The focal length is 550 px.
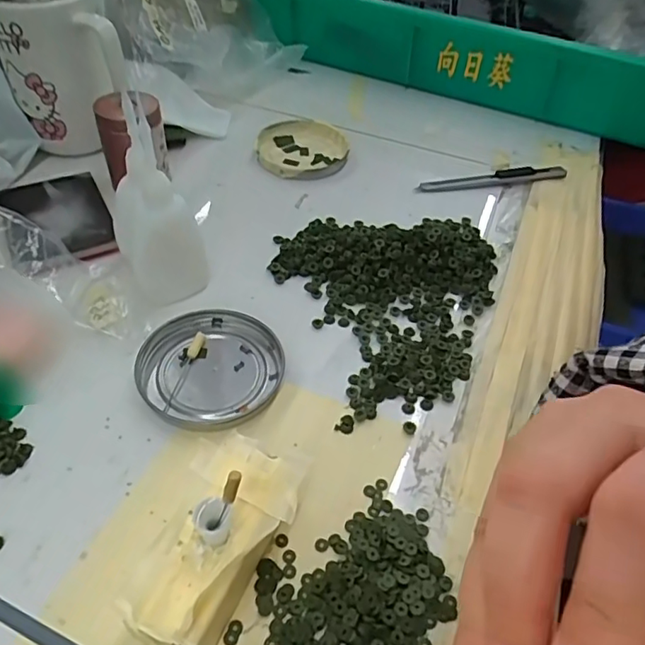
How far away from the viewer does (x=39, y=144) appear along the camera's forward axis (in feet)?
1.429

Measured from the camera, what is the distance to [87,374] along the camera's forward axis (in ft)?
0.998

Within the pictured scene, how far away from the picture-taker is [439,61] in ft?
1.770

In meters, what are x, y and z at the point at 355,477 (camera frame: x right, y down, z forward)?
(0.016, 0.077, 0.274)

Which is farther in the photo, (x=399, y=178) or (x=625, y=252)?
(x=625, y=252)

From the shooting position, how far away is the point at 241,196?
0.439 meters

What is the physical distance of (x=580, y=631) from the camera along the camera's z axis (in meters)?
0.118

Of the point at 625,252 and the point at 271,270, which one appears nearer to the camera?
the point at 271,270

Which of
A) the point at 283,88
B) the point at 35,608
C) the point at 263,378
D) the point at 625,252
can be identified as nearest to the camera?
the point at 35,608

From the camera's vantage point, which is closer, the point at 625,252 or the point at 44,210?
the point at 44,210

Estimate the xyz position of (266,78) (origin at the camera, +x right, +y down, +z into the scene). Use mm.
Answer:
(-57, -250, 564)

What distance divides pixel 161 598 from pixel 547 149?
483 mm

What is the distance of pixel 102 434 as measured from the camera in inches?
11.07

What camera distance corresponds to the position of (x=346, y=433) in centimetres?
29.0

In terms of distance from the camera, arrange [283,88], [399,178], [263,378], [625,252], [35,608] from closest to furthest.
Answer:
[35,608] < [263,378] < [399,178] < [283,88] < [625,252]

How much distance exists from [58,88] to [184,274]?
191 mm

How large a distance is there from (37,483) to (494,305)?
0.913ft

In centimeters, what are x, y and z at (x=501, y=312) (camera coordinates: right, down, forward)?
(11.4, -0.7, 35.1)

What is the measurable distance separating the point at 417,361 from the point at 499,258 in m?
0.123

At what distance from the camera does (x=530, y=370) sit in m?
0.320

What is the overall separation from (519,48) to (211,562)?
488 millimetres

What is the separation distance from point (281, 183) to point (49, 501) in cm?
29.2

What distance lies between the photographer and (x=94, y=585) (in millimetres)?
232
